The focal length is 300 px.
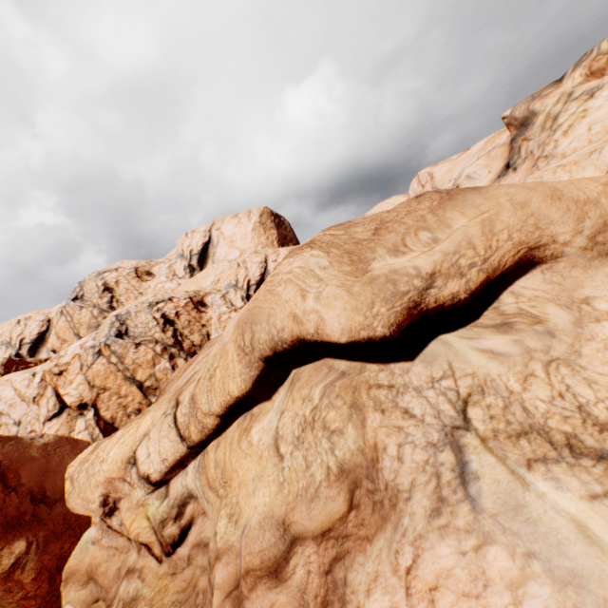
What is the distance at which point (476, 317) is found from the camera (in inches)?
287

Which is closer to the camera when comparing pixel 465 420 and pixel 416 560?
pixel 416 560

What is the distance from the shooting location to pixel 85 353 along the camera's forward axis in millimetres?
37281

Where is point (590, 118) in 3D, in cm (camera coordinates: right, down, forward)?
(1912, -1240, 2030)

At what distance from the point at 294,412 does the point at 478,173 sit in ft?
118

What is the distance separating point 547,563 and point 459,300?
14.6 feet

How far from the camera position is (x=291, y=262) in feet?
29.0

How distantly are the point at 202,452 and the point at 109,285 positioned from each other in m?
82.6

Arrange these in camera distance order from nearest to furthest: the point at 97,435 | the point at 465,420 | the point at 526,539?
1. the point at 526,539
2. the point at 465,420
3. the point at 97,435

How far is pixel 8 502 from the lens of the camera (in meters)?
15.1

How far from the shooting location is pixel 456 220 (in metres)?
7.30

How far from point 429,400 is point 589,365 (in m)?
2.96

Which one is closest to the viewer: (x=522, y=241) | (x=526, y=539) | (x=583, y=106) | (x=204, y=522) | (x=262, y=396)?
(x=526, y=539)

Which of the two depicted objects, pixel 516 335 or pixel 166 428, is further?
pixel 166 428

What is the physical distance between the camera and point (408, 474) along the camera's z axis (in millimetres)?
6023

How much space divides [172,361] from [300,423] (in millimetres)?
34564

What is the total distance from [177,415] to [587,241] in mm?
12003

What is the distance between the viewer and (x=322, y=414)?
24.0ft

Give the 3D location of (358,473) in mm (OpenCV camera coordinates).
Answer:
(1205, 3741, 6707)

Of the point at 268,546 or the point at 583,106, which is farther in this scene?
the point at 583,106

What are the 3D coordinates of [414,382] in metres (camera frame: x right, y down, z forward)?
(2.66, 1.88, 7.31)

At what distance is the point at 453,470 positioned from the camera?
18.2 ft

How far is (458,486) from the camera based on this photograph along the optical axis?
17.0ft
